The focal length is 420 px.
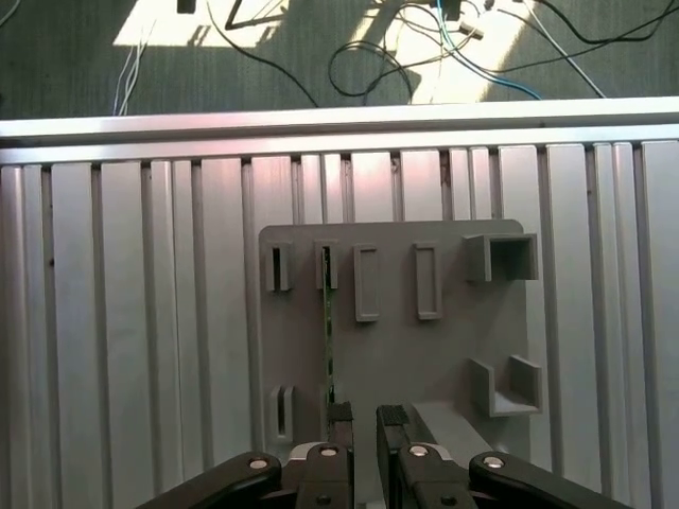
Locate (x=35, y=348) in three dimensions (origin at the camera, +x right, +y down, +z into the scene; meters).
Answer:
(-0.238, 0.069, 0.327)

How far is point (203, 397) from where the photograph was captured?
33.0 cm

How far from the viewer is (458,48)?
1192 millimetres

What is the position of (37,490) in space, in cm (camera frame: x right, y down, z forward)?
(-23.5, 18.0, 32.5)

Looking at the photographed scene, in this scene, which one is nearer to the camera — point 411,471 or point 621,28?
point 411,471

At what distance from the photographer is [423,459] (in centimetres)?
11.4

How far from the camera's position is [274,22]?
1174 millimetres

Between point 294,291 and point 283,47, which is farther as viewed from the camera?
point 283,47

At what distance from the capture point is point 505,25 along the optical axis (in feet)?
3.919

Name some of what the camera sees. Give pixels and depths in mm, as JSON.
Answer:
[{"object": "dark floor", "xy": [64, 54], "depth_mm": 1174}]

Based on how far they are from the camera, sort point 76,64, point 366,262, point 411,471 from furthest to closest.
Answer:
point 76,64 > point 366,262 > point 411,471

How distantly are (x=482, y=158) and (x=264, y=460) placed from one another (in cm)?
29.7

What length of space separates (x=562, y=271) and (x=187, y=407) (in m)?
0.317

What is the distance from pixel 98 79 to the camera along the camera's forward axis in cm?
117.1

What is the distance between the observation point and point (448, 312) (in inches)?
12.83

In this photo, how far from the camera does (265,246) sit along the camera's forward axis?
32.2 centimetres

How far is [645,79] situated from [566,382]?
1289mm

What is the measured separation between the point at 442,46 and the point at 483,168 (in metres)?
1.019
